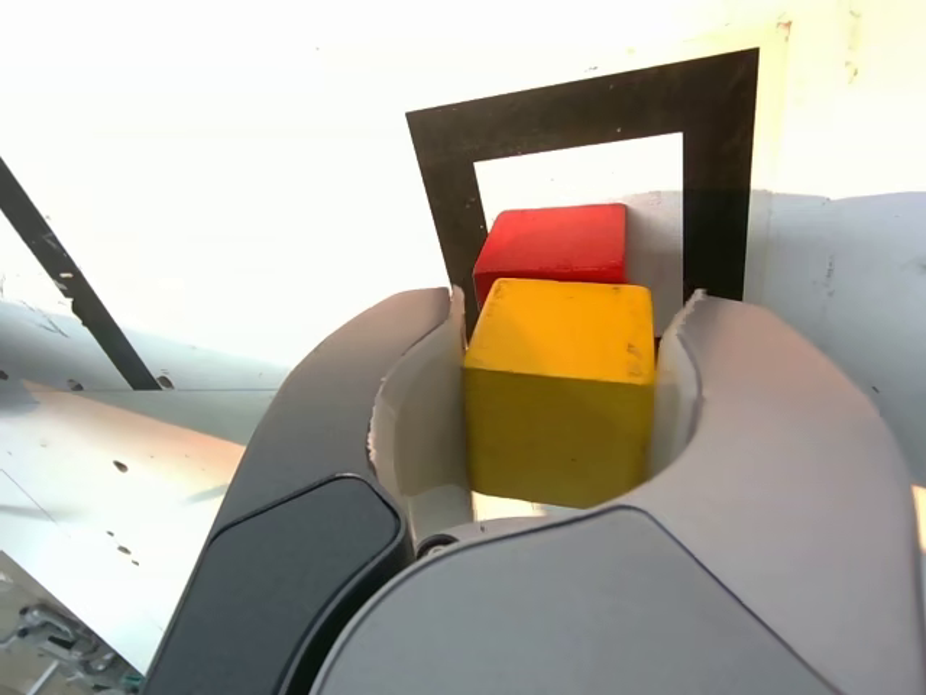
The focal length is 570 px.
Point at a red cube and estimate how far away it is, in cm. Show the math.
Pixel: (573, 245)
Endpoints: (476, 261), (623, 237)
Size in the image = √((623 − 476)² + (261 − 237)²) = 149 px
Actual size ≈ 4.1 cm
Depth = focal length × actual size ÷ size in the image = 570 × 4.1 ÷ 149 = 15.7 cm
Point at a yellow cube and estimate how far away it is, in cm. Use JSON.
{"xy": [560, 362], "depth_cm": 11.2}
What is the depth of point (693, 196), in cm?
16.6
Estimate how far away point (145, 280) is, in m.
0.242
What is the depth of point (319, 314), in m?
0.230
